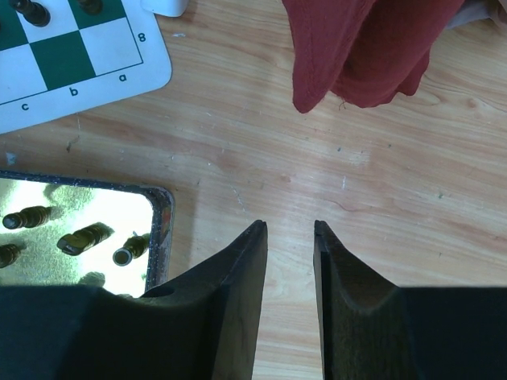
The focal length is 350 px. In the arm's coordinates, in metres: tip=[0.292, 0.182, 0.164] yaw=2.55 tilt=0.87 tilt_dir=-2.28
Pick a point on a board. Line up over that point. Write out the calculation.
Board: pixel (47, 72)
Where the gripper would land: (273, 206)
Gap right in the image ≈ -0.174 m
Gap up in the image ≈ 0.103 m
Image right, in the arm's axes = (cos(yaw), sin(yaw)) = (cos(2.55), sin(2.55)) = (-0.830, 0.558)
Image up, in the arm's axes = (-sin(yaw), cos(yaw)) = (-0.558, -0.830)
Move = gap right * image right + gap up * image up = -0.174 * (-0.830, 0.558) + 0.103 * (-0.558, -0.830) = (0.087, -0.183) m
New position = tip + move = (0.292, 0.182) + (0.087, -0.183) = (0.379, -0.001) m
Distance to move = sqrt(0.087^2 + (-0.183)^2) = 0.203 m
Lined up before moving (within 0.02 m)? 0.203 >= 0.02, so no
